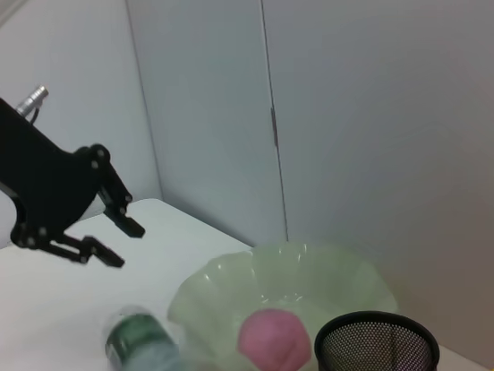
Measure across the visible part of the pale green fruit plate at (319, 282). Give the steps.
Physical size ≈ 19.7 cm
Opposite edges: (187, 335), (363, 260)
Size in pixels = √((363 − 187)² + (335 − 260)²) = 191 px
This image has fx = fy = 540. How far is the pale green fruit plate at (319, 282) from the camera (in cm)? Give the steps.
Depth = focal length × physical size ÷ size in pixels = 540 × 19.7 ÷ 191 = 55.7 cm
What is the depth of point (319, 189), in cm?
59.6
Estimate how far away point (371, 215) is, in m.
0.538
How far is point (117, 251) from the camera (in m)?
0.806
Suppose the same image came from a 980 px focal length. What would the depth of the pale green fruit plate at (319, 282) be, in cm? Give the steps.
Depth = focal length × physical size ÷ size in pixels = 980 × 19.7 ÷ 191 = 101.1 cm
